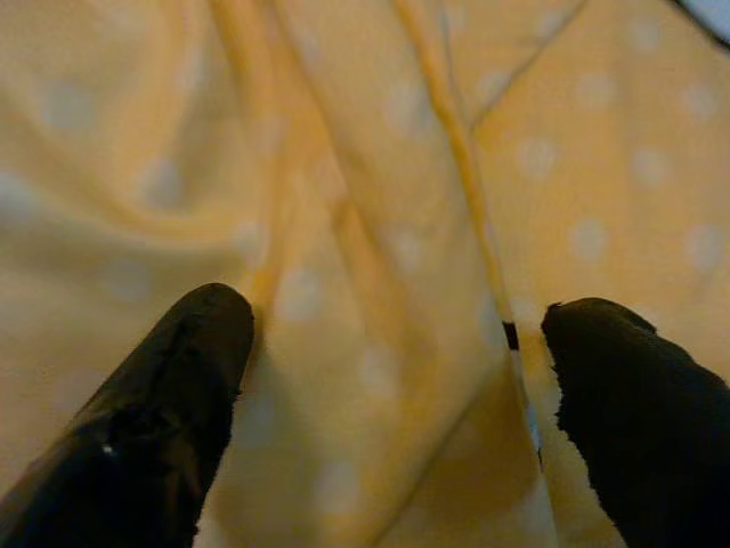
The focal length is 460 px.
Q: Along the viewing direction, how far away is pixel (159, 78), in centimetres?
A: About 10.7cm from the camera.
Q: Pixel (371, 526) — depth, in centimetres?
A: Somewhere near 9.8cm.
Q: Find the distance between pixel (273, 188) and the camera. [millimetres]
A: 105mm, roughly.
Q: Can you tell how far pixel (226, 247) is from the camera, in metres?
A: About 0.103m.
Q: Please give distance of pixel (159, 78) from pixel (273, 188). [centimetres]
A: Roughly 3.8cm in a straight line.
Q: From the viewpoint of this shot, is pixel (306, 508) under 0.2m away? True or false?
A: True
